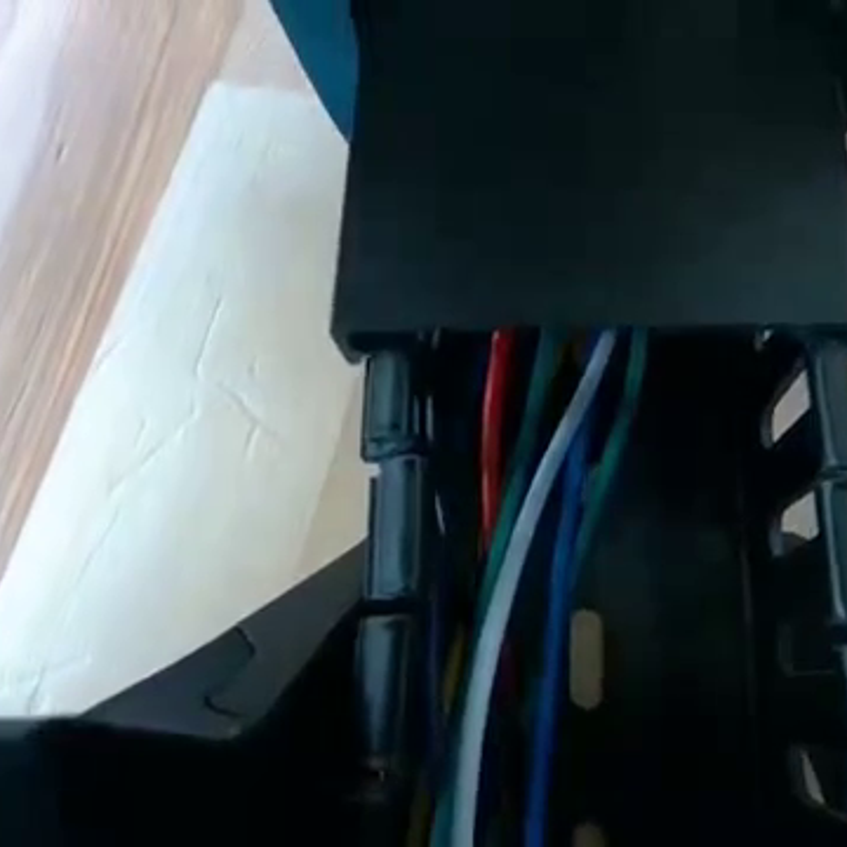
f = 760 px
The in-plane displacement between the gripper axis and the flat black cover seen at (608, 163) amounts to 0.0 cm right and 5.4 cm up.
